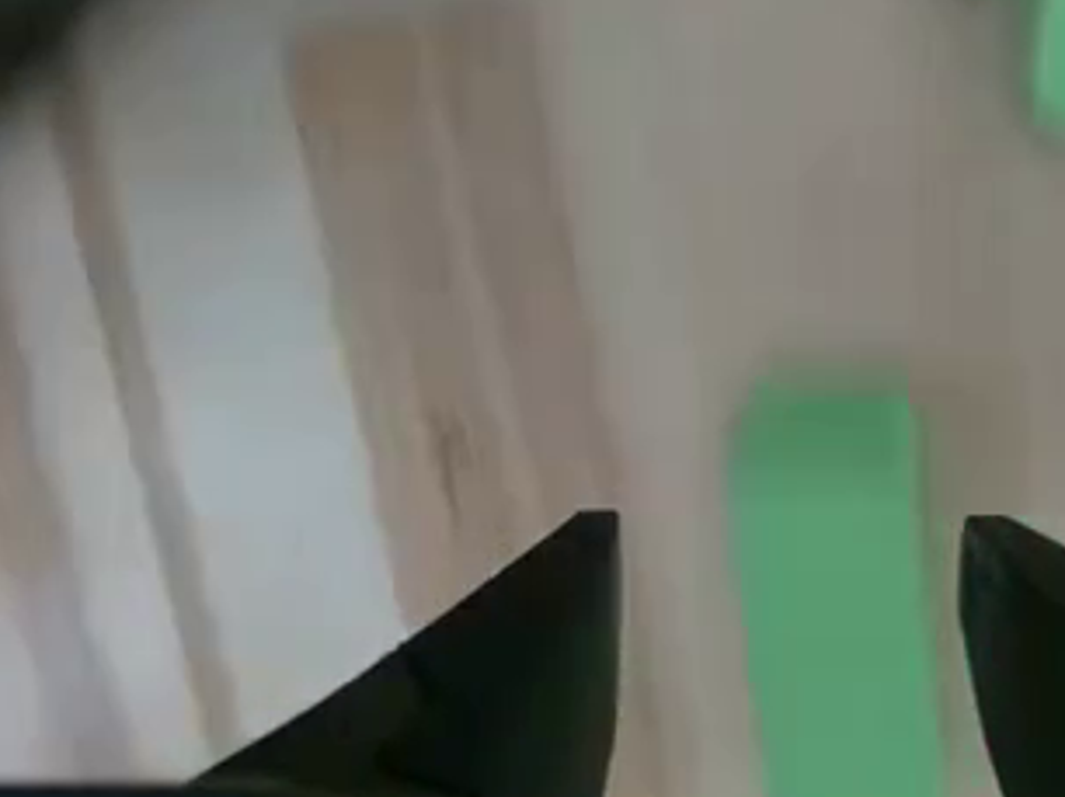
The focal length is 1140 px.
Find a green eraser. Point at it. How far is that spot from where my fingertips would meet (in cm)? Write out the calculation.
Where the fingertips would meet: pixel (795, 559), depth: about 10.9 cm
Green eraser: pixel (830, 488), depth: about 13.1 cm
Ahead = object depth - fingertip depth = 13.1 - 10.9 = 2.2 cm
Right of the fingertips: about 0.6 cm
Down from the fingertips: about -0.4 cm
Straight-line distance = sqrt(ahead^2 + right^2 + down^2) = sqrt(2.2^2 + 0.6^2 + (-0.4)^2) = 2.3 cm
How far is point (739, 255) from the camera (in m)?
0.135
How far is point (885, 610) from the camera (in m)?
0.133
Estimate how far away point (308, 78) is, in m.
0.148
